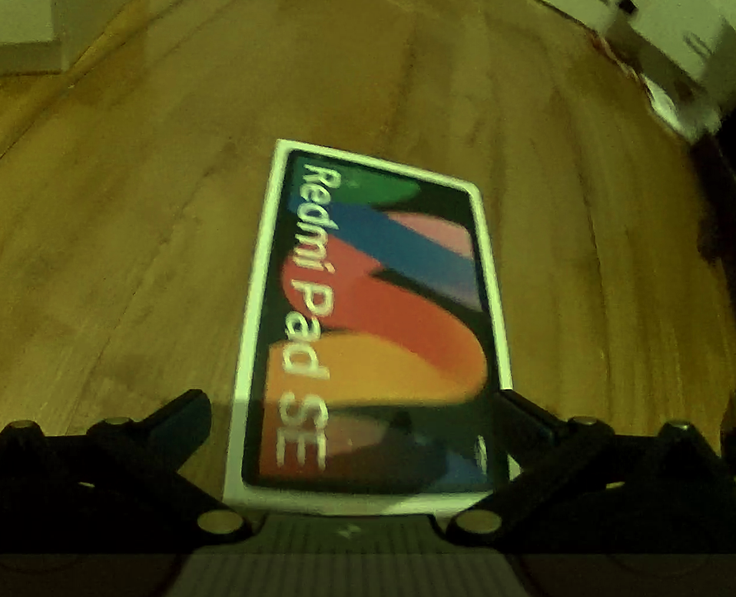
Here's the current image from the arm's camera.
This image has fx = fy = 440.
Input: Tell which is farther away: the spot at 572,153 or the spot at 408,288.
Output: The spot at 572,153, by depth.
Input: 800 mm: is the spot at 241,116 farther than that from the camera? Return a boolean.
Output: false
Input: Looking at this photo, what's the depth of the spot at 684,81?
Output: The camera is 1033 mm from the spot at 684,81.
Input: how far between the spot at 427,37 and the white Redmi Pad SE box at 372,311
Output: Around 526 mm, point to point.
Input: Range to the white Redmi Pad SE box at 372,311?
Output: The camera is 286 mm from the white Redmi Pad SE box at 372,311.
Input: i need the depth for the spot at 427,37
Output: 594 mm, roughly.
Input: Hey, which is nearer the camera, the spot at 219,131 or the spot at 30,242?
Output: the spot at 30,242
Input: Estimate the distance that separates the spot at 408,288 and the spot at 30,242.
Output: Straight line: 289 mm.
